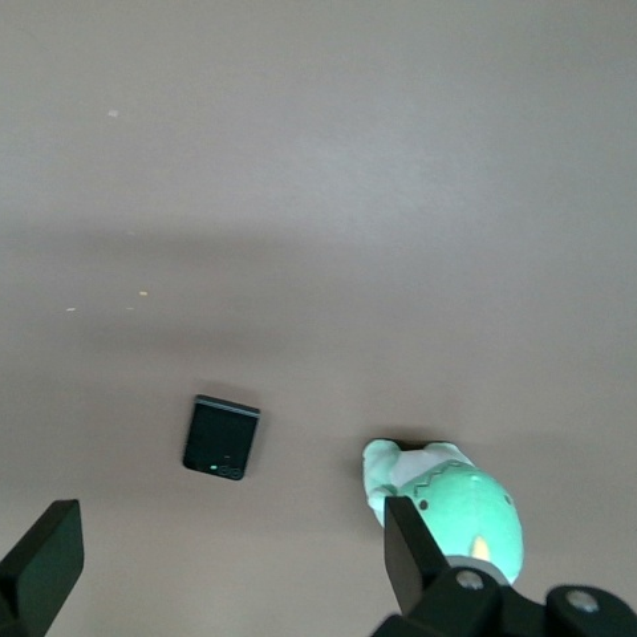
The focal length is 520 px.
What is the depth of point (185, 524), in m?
0.596
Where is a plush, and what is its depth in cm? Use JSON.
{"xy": [469, 511], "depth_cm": 39.6}
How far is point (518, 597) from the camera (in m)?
0.103
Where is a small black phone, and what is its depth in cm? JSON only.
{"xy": [220, 434], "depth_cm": 55.9}
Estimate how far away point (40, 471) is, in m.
0.589
